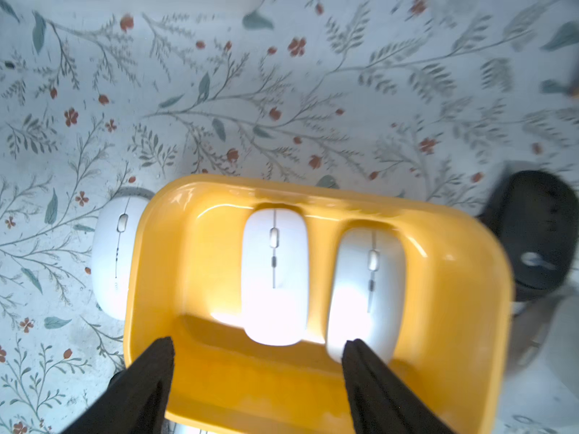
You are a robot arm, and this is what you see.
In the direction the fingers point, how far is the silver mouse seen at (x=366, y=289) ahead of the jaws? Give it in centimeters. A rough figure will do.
Looks like 9 cm.
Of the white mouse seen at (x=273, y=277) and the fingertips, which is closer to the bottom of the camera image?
The fingertips are closer to the bottom edge than the white mouse seen at (x=273, y=277).
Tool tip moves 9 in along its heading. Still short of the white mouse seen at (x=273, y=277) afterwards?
No.
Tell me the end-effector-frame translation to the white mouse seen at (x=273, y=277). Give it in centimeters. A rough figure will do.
In the tool frame, the offset from the fingertips to the white mouse seen at (x=273, y=277) is 1 cm right, 5 cm down and 9 cm forward.
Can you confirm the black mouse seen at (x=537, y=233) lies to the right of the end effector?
Yes.
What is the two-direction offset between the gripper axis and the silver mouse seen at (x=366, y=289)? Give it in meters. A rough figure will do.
The gripper should go 0.08 m right and 0.05 m down.
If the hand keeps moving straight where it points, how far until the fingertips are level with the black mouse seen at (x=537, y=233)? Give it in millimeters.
Something like 98 mm.
